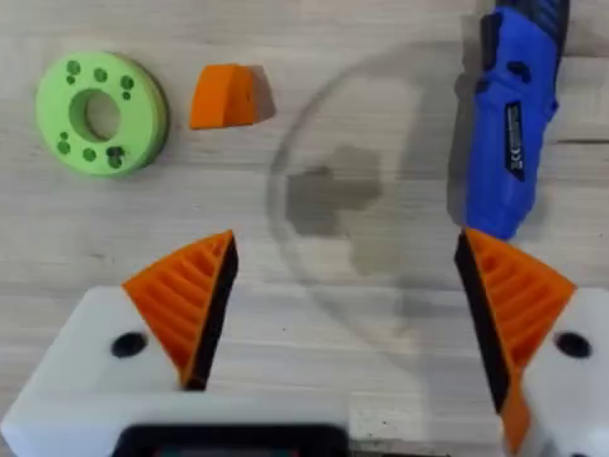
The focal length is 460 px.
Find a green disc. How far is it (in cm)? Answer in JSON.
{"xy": [86, 74], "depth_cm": 32.3}
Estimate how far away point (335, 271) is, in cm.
37.1
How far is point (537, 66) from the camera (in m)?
0.291
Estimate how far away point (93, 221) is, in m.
0.370
